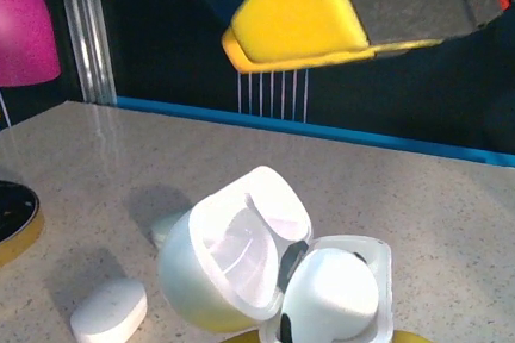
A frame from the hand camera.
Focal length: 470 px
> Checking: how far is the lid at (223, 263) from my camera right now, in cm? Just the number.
6.9
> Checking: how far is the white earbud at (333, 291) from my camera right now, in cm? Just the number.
7.2
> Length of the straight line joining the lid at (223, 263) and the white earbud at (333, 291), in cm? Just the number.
1.7
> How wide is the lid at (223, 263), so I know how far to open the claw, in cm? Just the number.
2.1
